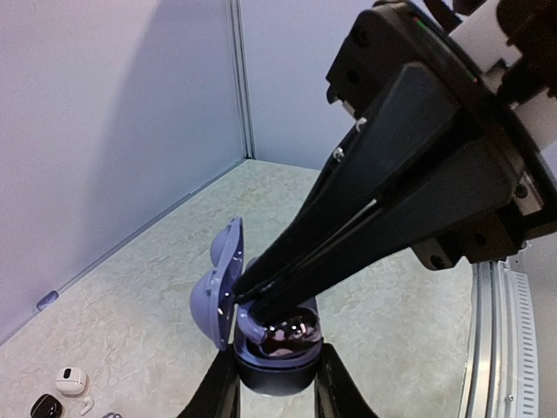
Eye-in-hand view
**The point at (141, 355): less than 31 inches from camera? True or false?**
true

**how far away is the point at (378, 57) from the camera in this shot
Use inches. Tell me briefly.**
Looks like 3.4 inches.

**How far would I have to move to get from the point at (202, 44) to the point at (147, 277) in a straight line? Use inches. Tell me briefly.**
About 25.0 inches apart.

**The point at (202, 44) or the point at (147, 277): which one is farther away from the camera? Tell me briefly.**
the point at (202, 44)

